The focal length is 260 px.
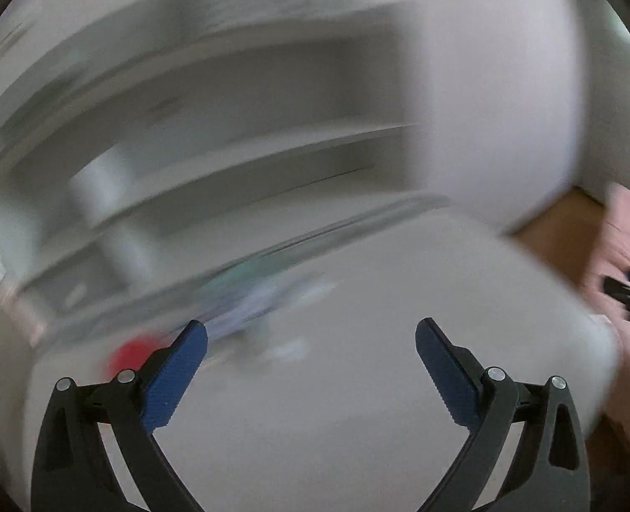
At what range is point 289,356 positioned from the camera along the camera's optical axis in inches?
9.78

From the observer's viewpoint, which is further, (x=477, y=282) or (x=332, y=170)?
(x=332, y=170)

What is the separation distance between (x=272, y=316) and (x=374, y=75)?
468 mm

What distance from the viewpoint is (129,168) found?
341 millimetres

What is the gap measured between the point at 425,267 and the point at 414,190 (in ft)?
0.60

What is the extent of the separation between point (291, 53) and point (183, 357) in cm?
47.8

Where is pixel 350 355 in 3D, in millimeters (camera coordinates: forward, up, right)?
(246, -100, 36)

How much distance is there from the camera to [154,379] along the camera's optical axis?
0.06 meters

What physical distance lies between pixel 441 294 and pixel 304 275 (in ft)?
0.59

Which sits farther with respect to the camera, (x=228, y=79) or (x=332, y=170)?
(x=332, y=170)

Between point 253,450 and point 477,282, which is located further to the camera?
point 477,282

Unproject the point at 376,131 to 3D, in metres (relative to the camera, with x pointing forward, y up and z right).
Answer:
(0.428, 0.230, 0.115)

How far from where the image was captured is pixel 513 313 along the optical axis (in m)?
0.25

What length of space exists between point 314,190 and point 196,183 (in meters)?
0.24

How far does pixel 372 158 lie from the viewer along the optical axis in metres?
0.53

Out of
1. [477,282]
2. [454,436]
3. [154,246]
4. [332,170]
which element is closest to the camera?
[454,436]

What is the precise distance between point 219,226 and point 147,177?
6.64 inches

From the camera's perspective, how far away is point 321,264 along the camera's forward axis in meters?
0.36

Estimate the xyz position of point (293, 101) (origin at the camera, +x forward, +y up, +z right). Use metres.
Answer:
(0.410, 0.283, -0.038)

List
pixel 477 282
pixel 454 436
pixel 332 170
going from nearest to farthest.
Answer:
pixel 454 436, pixel 477 282, pixel 332 170

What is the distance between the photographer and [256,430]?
187 mm

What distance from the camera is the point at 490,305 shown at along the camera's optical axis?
0.877ft

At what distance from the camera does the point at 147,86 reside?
283 millimetres
